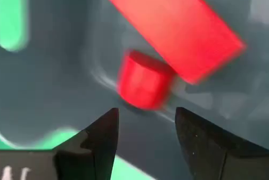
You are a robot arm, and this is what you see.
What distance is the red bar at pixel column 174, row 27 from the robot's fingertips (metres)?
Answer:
about 0.055 metres
